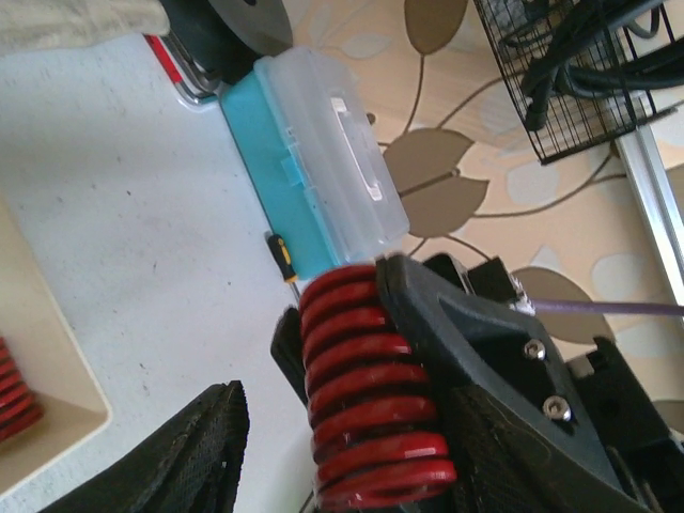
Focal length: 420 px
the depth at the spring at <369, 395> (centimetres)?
9.0 centimetres
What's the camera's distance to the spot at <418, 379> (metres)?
0.093 metres
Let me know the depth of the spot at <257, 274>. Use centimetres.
47.0 centimetres
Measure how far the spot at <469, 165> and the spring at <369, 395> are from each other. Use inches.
20.3 inches
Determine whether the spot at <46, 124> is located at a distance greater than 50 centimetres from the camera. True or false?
false
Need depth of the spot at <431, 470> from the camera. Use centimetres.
8.1 centimetres
